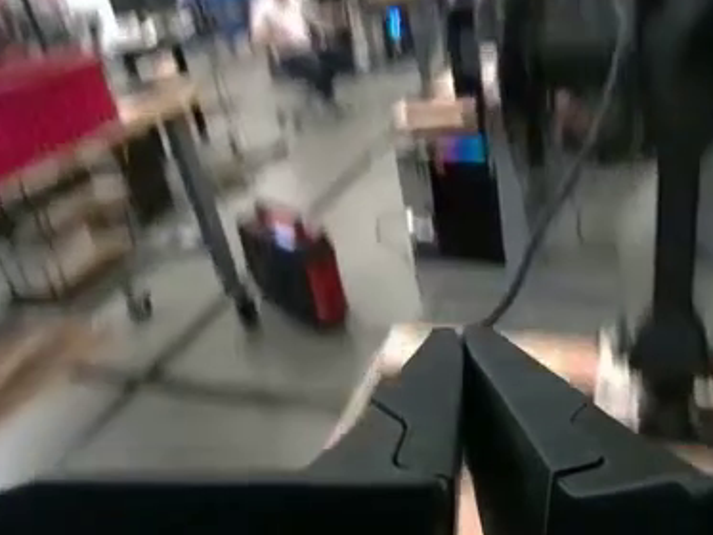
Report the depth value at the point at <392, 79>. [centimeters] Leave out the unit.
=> 564.7
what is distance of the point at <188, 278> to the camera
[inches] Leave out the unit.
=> 121.0
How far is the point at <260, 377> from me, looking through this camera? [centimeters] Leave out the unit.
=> 224.6
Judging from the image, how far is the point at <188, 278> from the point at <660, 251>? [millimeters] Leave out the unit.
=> 2707
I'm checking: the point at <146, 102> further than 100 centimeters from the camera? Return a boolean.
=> true
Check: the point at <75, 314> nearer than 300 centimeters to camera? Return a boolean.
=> true
